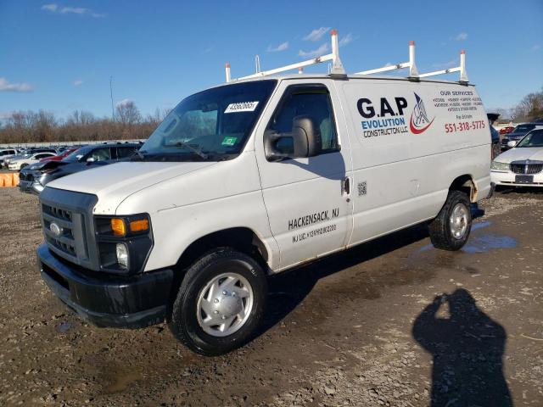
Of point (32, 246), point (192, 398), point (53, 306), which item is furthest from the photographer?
point (32, 246)

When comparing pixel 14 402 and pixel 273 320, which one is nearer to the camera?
pixel 14 402

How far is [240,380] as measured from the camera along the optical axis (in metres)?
3.23

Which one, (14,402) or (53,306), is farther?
(53,306)

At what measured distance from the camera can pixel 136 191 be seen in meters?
3.05

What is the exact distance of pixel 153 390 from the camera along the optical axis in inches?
124

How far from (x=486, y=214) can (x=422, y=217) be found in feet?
13.7

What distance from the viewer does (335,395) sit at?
2990 millimetres

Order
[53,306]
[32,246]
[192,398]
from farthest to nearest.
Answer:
1. [32,246]
2. [53,306]
3. [192,398]

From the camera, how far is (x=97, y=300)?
304 cm

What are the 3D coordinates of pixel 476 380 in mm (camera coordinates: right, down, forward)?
(1452, 1254, 3057)

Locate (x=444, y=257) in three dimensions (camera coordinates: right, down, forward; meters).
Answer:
(2.39, 0.75, 5.97)

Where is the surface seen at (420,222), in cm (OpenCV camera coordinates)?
(191, 24, 552)

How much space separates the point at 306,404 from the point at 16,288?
413 centimetres

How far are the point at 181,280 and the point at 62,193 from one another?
1.19 metres

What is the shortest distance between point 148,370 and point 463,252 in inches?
185

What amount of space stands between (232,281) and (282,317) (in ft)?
3.15

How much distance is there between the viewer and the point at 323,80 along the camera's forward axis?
4.30 meters

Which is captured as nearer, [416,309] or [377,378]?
[377,378]

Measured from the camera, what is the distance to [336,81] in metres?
4.41

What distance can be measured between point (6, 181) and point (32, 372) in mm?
19140

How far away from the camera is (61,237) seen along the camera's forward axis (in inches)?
135

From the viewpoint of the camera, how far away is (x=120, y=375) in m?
3.39
